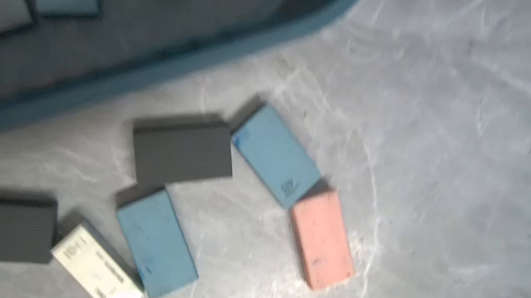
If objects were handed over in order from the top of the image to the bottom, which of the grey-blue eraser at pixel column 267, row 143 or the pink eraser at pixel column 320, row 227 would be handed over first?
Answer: the grey-blue eraser
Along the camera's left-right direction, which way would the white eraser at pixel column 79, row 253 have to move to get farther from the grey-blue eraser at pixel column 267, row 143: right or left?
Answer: left
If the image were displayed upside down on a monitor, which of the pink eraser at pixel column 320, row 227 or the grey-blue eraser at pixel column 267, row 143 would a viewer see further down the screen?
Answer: the grey-blue eraser
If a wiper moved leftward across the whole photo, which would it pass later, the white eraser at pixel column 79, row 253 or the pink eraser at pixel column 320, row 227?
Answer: the white eraser
